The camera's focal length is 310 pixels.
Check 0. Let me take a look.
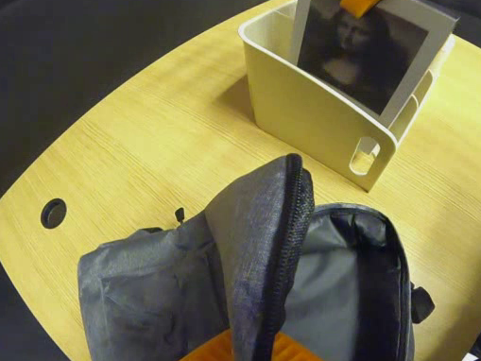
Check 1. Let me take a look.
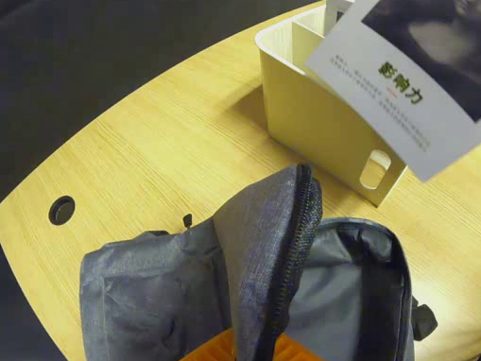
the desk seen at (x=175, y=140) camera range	0.49 metres
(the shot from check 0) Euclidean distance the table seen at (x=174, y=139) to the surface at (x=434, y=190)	0.42 metres
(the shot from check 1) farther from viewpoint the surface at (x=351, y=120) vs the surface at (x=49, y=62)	The surface at (x=49, y=62)
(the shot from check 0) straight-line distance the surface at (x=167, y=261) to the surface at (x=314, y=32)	0.34 metres
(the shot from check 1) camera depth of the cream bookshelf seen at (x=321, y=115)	0.34 metres
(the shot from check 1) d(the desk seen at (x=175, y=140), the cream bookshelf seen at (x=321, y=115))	0.25 metres
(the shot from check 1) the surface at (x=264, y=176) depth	0.43 metres
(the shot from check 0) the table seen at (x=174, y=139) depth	0.47 metres
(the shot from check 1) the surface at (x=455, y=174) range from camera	0.41 metres
